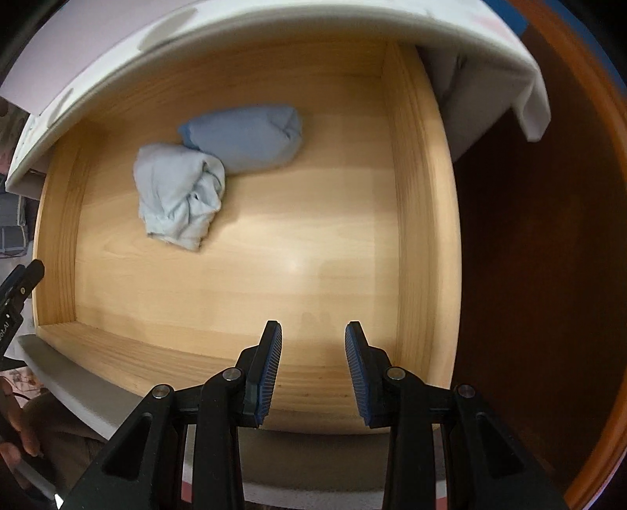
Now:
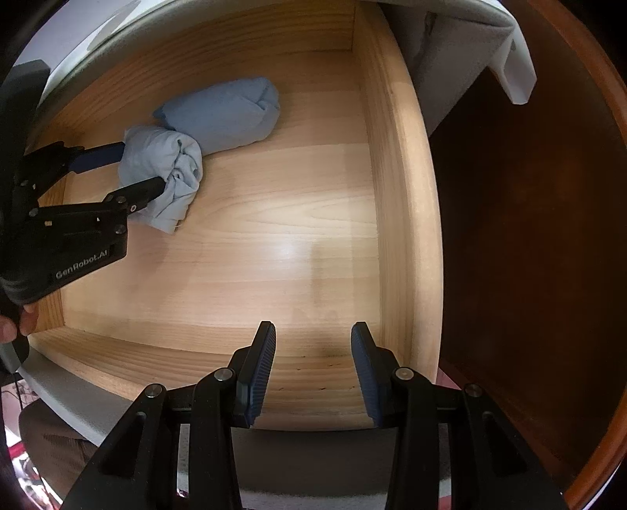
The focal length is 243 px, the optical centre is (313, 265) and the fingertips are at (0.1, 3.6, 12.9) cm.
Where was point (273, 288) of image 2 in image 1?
[295, 300]
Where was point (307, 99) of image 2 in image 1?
[335, 123]
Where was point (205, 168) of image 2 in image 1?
[228, 187]
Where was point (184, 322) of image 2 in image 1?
[202, 327]
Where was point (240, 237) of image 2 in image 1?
[262, 251]
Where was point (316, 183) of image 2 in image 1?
[340, 205]
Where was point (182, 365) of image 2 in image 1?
[197, 367]
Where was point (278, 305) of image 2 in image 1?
[298, 316]
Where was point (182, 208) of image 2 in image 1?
[203, 226]
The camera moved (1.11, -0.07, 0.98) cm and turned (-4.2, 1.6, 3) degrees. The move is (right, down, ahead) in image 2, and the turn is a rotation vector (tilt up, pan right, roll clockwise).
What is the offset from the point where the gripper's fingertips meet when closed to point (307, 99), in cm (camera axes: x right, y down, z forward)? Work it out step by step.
In image 1: (335, 123)
Lens distortion: too large to triangulate
Depth by eye ≈ 18.1 cm
Right of the camera ≈ -0.5 cm
Down from the camera ≈ -14.8 cm
From the fingertips = (right, down, depth) - fingertips = (-0.5, -14.8, 18.1) - (0.1, 3.6, 12.9) = (-0.6, -18.4, 5.2) cm
Between the fingers? no
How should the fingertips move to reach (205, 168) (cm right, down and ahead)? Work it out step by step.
In image 1: (228, 187)
Lens distortion: too large to triangulate
Depth by eye ≈ 18.7 cm
Right of the camera ≈ -9.5 cm
Down from the camera ≈ -8.5 cm
From the fingertips = (right, down, depth) - fingertips = (-9.5, -8.5, 18.7) - (0.1, 3.6, 12.9) = (-9.6, -12.1, 5.8) cm
Between the fingers? no
